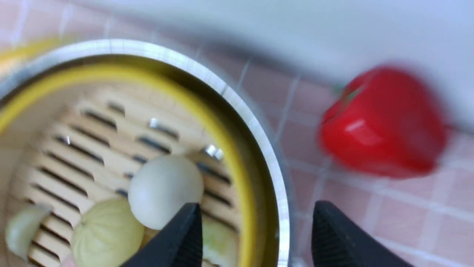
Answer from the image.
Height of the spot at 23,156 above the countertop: 4.6 cm
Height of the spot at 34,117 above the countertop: 6.6 cm
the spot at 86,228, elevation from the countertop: 7.3 cm
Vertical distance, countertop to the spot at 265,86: 0.0 cm
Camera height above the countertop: 29.8 cm
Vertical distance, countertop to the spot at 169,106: 5.3 cm
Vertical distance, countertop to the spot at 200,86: 7.6 cm
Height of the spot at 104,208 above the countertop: 6.9 cm
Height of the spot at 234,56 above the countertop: 0.0 cm
